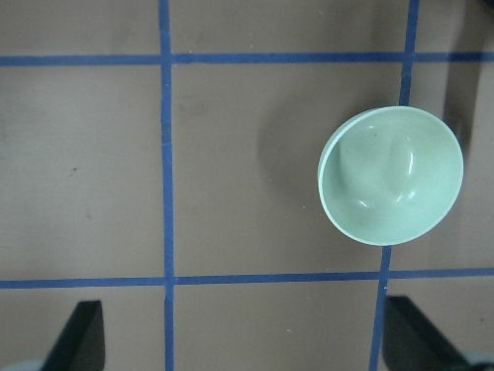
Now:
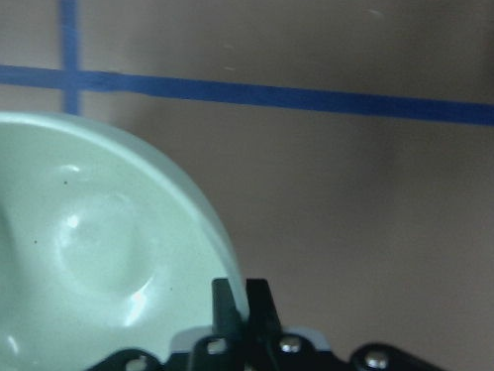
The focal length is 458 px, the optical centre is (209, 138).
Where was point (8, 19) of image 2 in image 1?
[129, 29]
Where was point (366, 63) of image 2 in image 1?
[317, 38]
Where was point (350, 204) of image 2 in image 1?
[315, 108]
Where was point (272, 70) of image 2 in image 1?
[272, 45]
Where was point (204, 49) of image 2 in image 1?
[237, 37]
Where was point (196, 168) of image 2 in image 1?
[236, 99]
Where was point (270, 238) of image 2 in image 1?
[277, 131]
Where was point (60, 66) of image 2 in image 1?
[160, 53]
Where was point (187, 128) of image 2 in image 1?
[231, 79]
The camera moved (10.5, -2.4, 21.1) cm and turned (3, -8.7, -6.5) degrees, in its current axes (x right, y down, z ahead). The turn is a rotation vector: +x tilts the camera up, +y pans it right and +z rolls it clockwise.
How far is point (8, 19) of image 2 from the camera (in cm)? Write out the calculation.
Same point in image 1: (129, 29)
Lens distortion: small
Without the rotation = (129, 29) rotated by (-3, 8.7, 6.5) degrees = (211, 51)
Shift in x = 211 - 8 = 203 px
Pixels from centre = 211 - 209 = 2 px
Depth = (focal length * move right - pixels from centre * move ahead) / shift = (458 * 10.5 - 2 * 21.1) / 203 = (4809 - 42.2) / 203 = 4766.8 / 203 = 23.5 cm
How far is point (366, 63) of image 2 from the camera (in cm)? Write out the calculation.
Same point in image 1: (317, 38)
Lens distortion: small
Without the rotation = (317, 38) rotated by (-3, 8.7, 6.5) degrees = (402, 76)
Shift in x = 402 - 366 = 36 px
Pixels from centre = 402 - 209 = 193 px
Depth = (focal length * move right - pixels from centre * move ahead) / shift = (458 * 10.5 - 193 * 21.1) / 36 = (4809 - 4072.3) / 36 = 736.7 / 36 = 20.5 cm
